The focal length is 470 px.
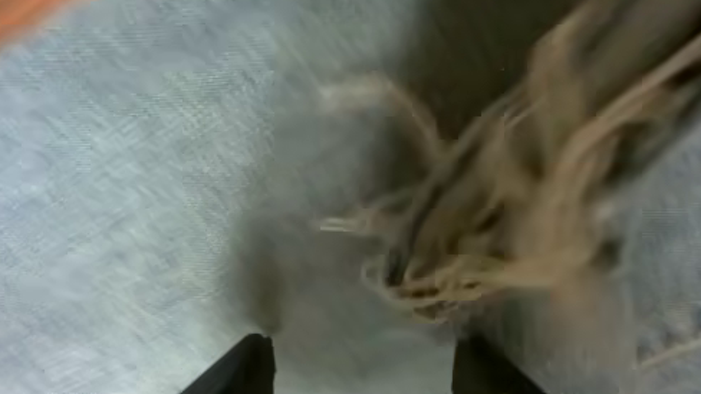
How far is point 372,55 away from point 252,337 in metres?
0.06

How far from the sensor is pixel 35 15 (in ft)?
0.29

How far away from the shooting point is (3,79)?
0.10 m

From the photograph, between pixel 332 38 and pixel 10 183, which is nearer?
pixel 332 38

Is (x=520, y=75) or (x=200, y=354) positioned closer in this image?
(x=520, y=75)

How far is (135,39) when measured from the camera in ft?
0.29

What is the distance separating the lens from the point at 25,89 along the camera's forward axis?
0.317 ft

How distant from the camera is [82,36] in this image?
9.0 centimetres

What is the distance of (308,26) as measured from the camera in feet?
0.27

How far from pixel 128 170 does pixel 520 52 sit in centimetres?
8.2

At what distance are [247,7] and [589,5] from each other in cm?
5.9

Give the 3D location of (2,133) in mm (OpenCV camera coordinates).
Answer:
(-75, -14, 101)

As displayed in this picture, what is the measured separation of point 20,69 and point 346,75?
67 millimetres

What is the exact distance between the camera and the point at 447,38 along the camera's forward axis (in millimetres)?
81

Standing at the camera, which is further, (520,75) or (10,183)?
(10,183)

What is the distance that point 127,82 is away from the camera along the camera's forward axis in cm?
9.3

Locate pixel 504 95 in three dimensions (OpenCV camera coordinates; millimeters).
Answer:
(28, -18, 83)

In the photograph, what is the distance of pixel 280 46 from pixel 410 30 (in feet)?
0.08

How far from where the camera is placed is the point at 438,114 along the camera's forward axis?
8.6 cm

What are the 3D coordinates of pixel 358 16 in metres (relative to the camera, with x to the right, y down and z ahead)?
(0.001, -0.032, 0.082)

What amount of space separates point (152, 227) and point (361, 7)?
65 millimetres
